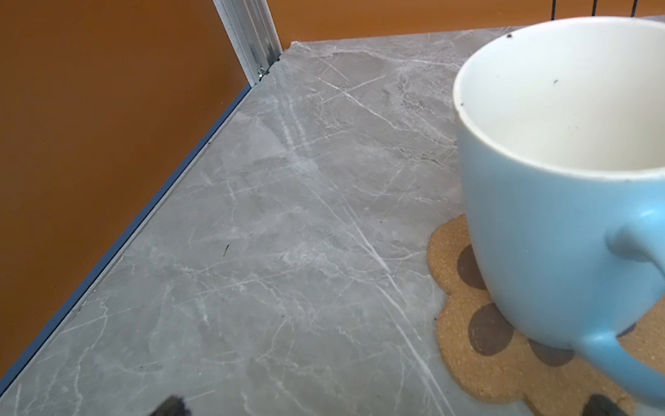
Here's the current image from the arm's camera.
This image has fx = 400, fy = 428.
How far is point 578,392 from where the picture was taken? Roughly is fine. 15 centimetres.
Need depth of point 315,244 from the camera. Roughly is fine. 25 centimetres.
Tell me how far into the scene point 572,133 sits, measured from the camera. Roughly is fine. 16 centimetres.
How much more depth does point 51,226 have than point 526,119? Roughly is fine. 18 centimetres.
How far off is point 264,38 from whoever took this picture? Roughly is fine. 50 centimetres.
